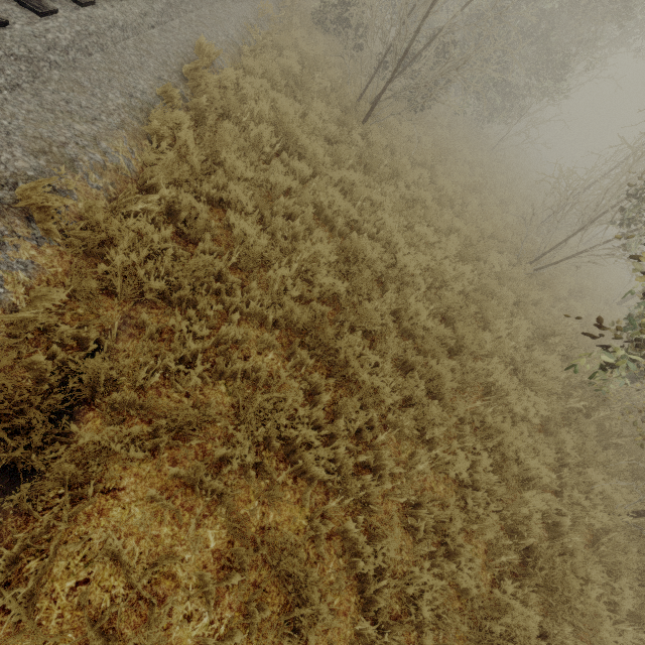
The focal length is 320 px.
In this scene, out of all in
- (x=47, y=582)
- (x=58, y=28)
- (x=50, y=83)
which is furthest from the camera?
(x=58, y=28)

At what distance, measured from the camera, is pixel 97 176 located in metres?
3.82

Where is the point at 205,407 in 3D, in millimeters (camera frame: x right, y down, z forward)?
(-1239, 898, 3402)

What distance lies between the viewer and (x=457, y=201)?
11000mm

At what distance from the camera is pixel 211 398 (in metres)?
3.49

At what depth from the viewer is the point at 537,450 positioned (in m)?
5.35

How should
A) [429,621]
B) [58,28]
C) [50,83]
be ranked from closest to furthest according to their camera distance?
[429,621]
[50,83]
[58,28]

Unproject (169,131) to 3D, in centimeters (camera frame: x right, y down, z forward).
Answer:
(-223, -279, 471)

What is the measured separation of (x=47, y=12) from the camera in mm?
4402

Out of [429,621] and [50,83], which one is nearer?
[429,621]

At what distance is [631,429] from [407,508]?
7453 millimetres

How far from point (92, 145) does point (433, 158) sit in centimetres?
1077

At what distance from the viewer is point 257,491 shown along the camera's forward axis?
3188 millimetres

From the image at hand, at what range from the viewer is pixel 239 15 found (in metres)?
9.14

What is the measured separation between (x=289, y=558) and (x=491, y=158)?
2155 cm

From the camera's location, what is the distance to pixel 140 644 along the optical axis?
2.29 meters

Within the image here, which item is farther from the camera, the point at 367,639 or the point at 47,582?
the point at 367,639

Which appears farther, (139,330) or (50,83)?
(50,83)

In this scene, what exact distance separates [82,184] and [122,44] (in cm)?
345

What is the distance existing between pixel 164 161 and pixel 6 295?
2.75m

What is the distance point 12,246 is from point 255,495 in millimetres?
3219

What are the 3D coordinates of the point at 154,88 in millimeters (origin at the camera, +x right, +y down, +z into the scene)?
(-2693, -3761, 5176)
